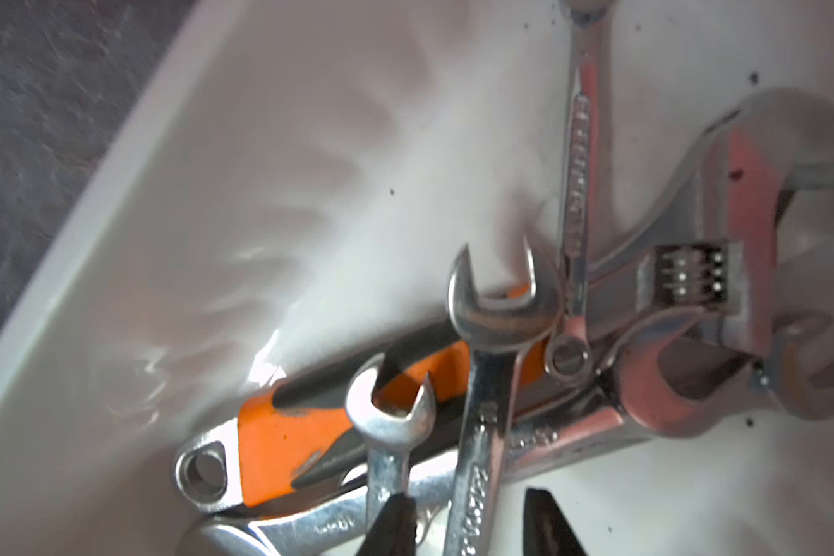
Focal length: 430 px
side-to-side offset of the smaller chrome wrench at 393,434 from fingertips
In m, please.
left: 0.020 m
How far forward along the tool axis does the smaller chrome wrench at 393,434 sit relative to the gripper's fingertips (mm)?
~22 mm
